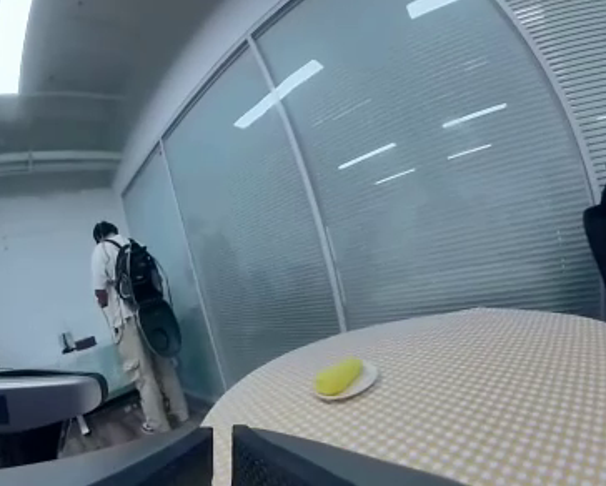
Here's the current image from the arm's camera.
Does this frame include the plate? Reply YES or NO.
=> YES.
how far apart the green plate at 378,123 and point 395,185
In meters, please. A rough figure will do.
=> Green plate not found.
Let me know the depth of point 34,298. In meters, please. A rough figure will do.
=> Around 1.5 metres.
